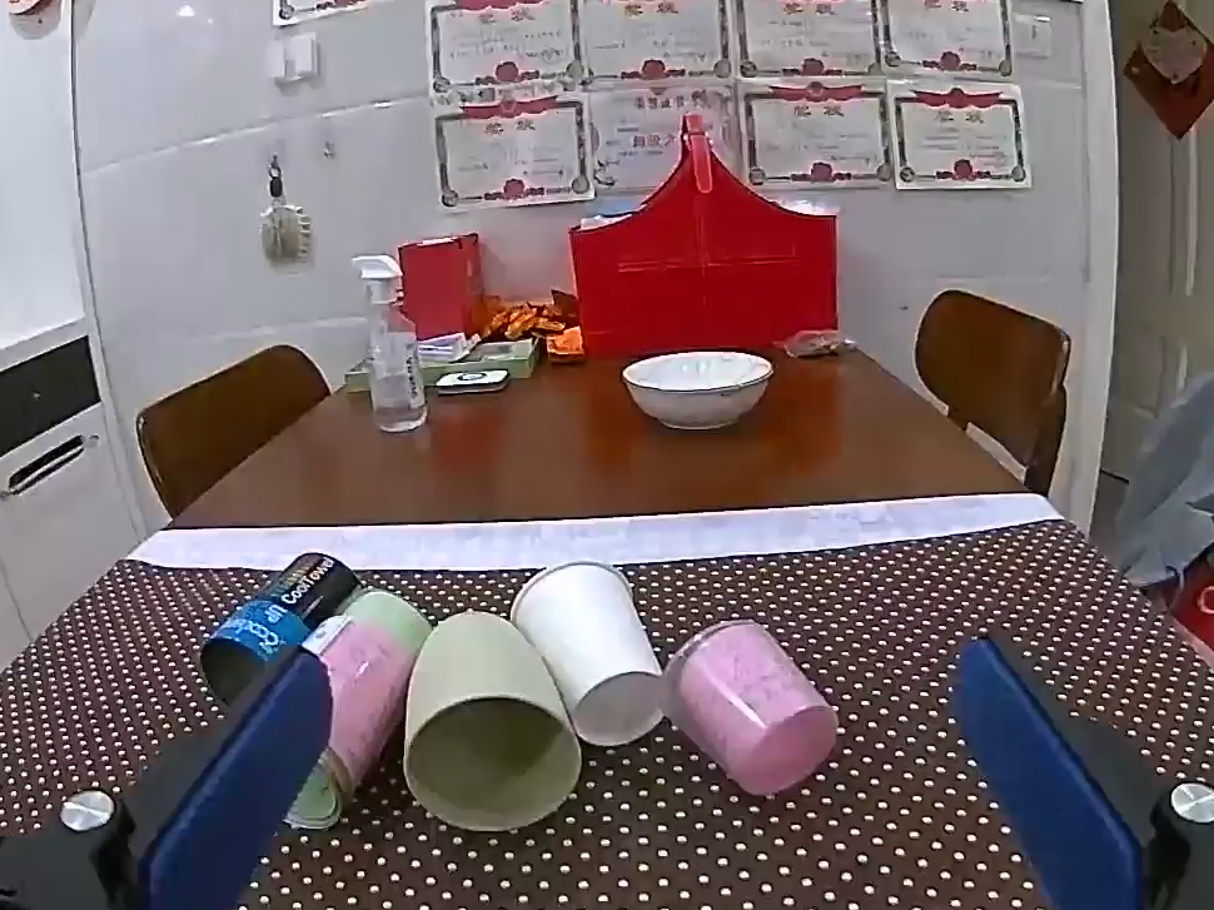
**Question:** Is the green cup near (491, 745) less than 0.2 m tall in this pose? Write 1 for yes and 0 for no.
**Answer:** 1

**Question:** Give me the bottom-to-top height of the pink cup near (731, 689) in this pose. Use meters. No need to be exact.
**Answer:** 0.06 m

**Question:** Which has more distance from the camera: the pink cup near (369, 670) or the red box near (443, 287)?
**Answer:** The red box

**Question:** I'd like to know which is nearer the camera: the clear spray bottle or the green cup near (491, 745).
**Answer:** The green cup

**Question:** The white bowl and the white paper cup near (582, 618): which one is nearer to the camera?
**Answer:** The white paper cup

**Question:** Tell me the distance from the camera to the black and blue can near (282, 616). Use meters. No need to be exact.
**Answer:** 0.40 m

